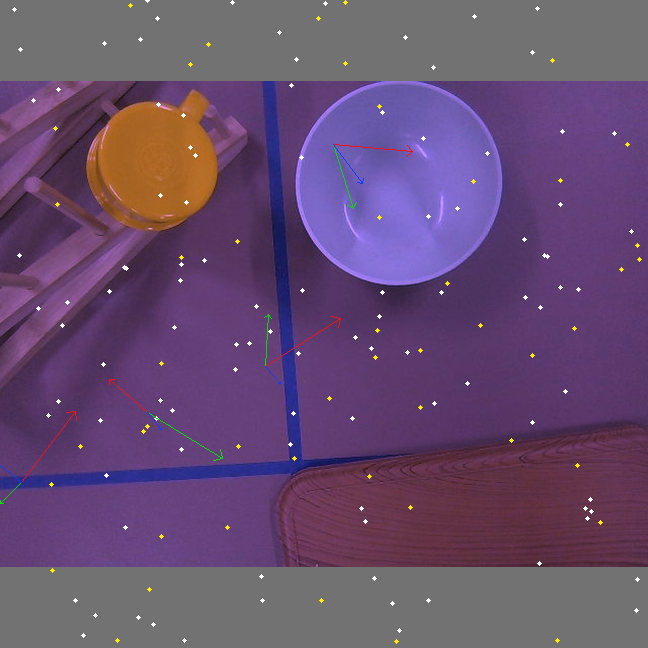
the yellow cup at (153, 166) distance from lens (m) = 0.269
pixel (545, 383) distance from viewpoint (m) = 0.353
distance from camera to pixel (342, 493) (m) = 0.348
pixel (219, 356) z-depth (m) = 0.366
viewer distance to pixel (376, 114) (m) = 0.326
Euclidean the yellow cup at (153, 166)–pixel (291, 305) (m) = 0.141
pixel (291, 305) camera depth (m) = 0.364
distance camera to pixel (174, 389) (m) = 0.368
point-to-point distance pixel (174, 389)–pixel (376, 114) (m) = 0.252
